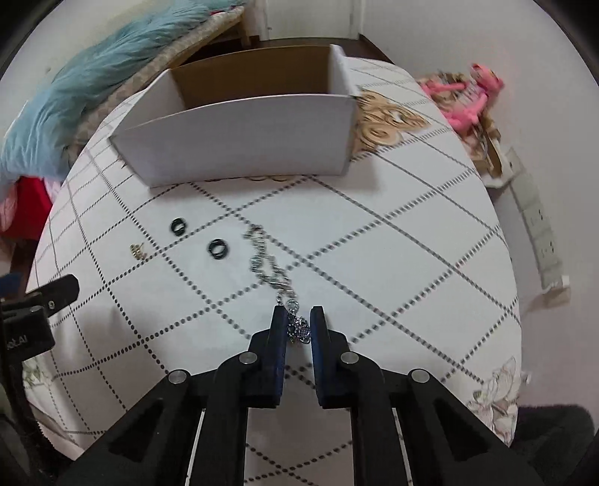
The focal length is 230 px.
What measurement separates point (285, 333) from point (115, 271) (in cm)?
15.6

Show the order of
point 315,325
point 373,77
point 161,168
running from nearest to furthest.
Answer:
point 315,325, point 161,168, point 373,77

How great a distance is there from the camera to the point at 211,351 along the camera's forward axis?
0.411 ft

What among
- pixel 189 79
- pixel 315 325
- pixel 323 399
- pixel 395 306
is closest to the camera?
pixel 323 399

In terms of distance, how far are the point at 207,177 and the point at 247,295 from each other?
0.105m

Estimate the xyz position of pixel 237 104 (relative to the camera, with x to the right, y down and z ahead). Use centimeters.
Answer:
(-3.5, -8.7, 11.0)

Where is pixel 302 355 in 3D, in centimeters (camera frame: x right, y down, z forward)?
(0.3, 5.8, 12.3)

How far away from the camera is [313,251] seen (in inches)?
5.82

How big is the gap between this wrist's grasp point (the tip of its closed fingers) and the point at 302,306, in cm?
0.8

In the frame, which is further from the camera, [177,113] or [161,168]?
[161,168]

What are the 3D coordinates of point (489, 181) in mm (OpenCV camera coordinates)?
(553, -211, 469)

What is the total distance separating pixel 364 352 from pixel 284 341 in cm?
5.7

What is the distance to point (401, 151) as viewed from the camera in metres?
0.181

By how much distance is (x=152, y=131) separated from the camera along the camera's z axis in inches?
4.69

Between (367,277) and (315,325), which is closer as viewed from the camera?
(315,325)

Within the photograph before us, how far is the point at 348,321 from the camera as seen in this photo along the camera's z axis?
0.425 feet

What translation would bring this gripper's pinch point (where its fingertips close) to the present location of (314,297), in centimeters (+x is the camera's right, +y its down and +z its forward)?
(0.9, -1.0, 0.7)

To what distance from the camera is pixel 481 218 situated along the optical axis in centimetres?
15.2

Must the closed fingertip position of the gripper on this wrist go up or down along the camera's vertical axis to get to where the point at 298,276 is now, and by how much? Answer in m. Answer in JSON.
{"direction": "up", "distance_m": 0.023}

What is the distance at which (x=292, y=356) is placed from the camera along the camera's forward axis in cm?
12.3

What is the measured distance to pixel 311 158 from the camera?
156mm

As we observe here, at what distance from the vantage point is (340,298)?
13.5 centimetres

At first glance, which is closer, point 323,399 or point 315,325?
point 323,399

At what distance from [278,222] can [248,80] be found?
0.555 ft

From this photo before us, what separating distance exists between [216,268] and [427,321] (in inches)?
5.57

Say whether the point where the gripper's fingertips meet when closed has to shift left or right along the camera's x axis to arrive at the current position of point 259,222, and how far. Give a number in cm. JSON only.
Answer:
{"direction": "left", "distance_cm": 2.8}

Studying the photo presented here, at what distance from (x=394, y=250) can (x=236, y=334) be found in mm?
114
